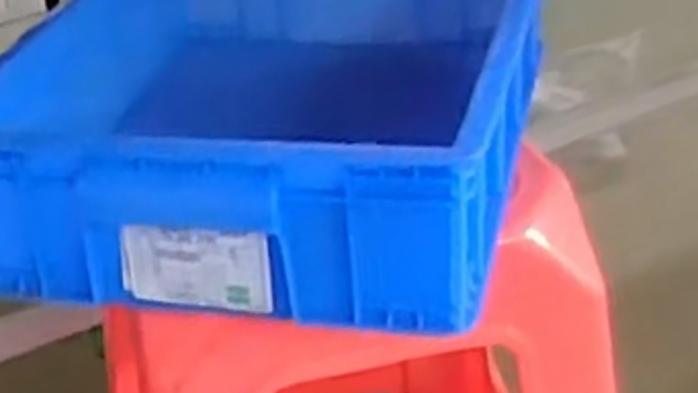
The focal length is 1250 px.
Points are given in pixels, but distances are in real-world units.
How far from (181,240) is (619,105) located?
1018mm

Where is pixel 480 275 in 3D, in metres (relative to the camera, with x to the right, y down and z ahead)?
(0.068, 0.042, 0.665)

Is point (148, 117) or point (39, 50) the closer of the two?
point (39, 50)

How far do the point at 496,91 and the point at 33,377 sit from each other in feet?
2.25

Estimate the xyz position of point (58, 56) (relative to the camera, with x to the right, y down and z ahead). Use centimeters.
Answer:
(-17.8, -8.6, 75.4)

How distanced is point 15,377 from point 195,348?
0.54 metres

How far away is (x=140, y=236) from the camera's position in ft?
2.13

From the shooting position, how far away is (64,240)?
2.149 feet

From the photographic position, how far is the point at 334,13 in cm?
94.8

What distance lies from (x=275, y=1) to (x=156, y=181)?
14.40 inches

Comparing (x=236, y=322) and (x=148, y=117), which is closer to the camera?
(x=236, y=322)

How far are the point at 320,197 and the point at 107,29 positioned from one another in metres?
0.28

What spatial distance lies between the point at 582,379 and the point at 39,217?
1.119 feet

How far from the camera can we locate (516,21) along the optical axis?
2.377 feet

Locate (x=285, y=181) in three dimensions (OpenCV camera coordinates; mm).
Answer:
(-31, -7, 602)

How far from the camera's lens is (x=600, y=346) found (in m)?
0.77

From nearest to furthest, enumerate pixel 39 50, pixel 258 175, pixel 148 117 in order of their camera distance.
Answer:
pixel 258 175, pixel 39 50, pixel 148 117

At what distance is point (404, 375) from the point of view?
113.2 cm

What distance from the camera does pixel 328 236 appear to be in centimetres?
61.3

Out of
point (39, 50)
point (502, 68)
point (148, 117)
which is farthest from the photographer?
point (148, 117)

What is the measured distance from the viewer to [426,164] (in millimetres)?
587

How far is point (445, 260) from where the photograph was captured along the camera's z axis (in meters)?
0.61

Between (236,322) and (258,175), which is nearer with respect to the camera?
(258,175)
